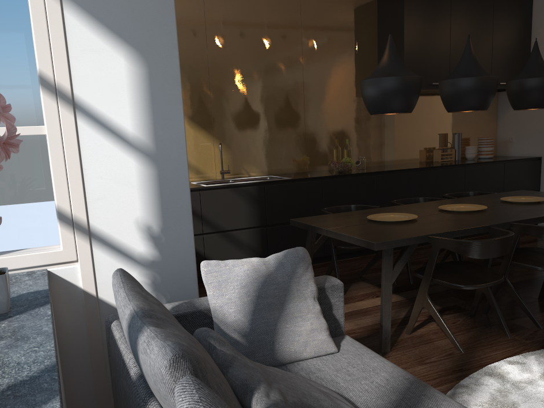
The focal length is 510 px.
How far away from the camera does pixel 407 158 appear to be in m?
6.36

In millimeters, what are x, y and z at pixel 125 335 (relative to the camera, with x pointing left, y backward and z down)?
(410, -1410, 369)

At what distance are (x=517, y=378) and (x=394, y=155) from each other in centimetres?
400

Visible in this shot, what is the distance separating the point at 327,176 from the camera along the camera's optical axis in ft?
16.7

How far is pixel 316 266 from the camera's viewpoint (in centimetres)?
508

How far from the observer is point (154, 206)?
2.26 m

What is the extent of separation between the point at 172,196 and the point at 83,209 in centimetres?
38

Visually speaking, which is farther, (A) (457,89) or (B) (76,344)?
(A) (457,89)

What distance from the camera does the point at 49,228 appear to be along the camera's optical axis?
26387 millimetres

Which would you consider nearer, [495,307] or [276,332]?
[276,332]

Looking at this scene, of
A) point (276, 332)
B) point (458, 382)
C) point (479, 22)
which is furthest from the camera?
point (479, 22)

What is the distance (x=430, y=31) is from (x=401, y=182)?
172cm

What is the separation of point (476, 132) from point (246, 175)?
10.9 feet

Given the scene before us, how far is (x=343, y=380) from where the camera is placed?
1770 millimetres

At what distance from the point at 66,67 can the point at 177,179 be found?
62cm

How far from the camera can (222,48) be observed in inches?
206

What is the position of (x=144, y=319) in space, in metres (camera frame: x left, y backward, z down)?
(0.33, -1.31, 0.30)

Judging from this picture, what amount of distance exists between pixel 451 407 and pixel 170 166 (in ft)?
4.86

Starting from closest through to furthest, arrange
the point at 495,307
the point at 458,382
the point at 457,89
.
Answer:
the point at 458,382
the point at 495,307
the point at 457,89

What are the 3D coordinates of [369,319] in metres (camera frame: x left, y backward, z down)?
(-0.69, -3.54, 0.81)

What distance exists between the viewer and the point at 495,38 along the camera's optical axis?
20.1ft

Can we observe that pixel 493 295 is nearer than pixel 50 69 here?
No

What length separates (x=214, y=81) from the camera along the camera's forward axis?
206 inches
